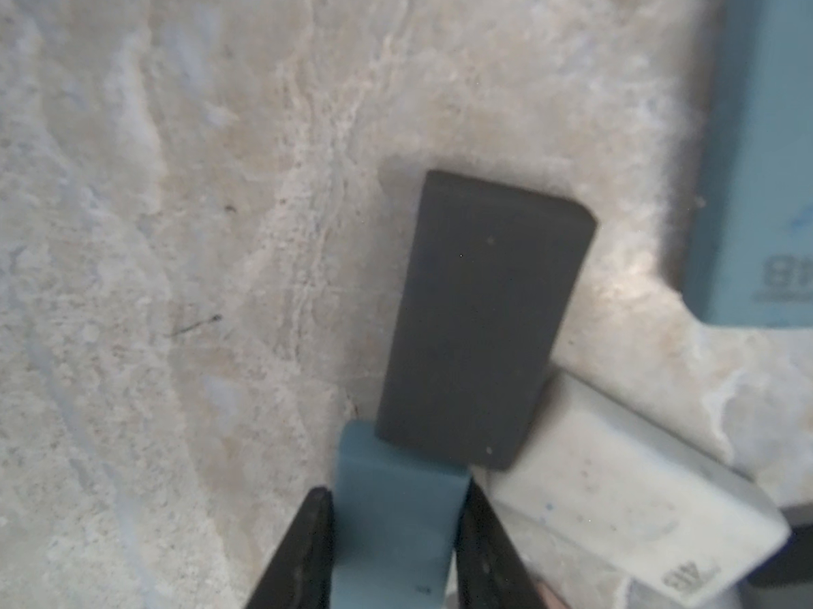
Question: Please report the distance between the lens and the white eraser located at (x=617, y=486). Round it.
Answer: ~3 inches

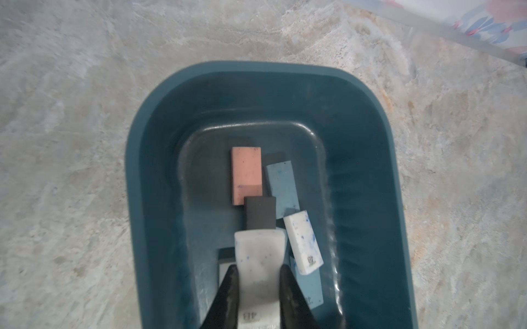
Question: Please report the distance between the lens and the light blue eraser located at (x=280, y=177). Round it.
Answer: ~6 inches

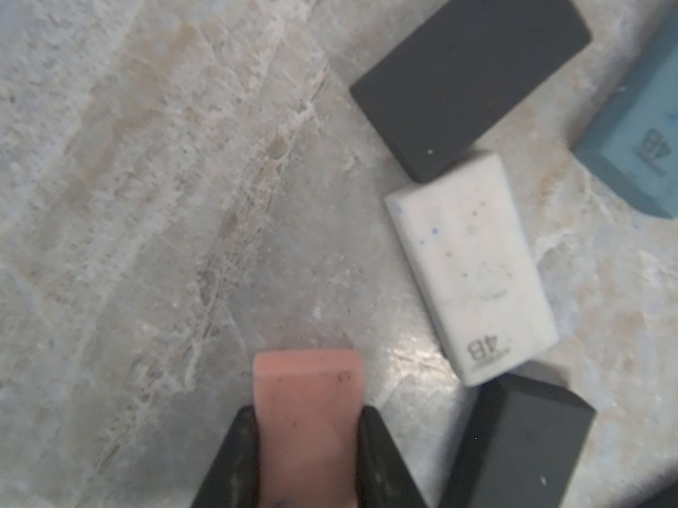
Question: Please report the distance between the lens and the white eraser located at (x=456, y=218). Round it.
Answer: ~3 inches

